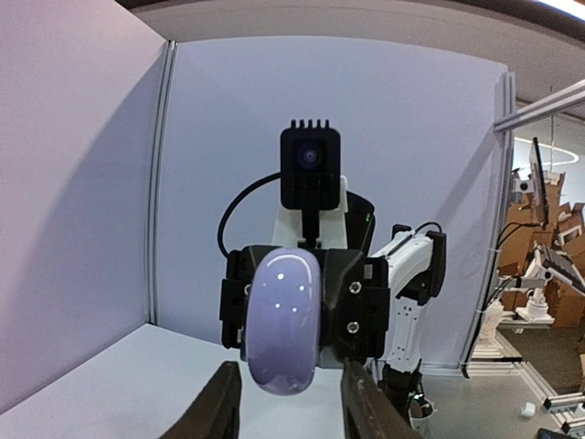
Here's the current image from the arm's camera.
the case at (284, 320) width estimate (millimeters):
20
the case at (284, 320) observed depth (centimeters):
7.8
